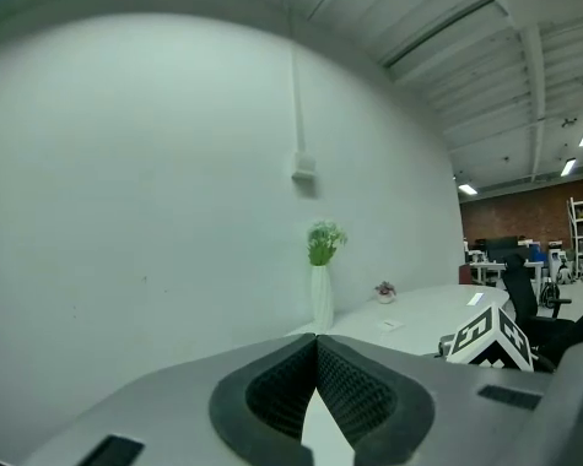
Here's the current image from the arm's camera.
* **more remote of the point at [319, 147] and the point at [146, 269]:** The point at [319, 147]
* **the point at [417, 234] ↔ the point at [146, 269] distance:** 52.9 in
* **the point at [417, 234] camera range:** 40.4 in
* **the point at [317, 169] distance from viewpoint:** 29.0 in
* **shallower of the point at [390, 162] and the point at [187, 99]:** The point at [187, 99]
* **depth reading for the point at [215, 178]:** 22.3 in
* **est. distance the point at [215, 178] to the point at [390, 162]:** 37.9 in
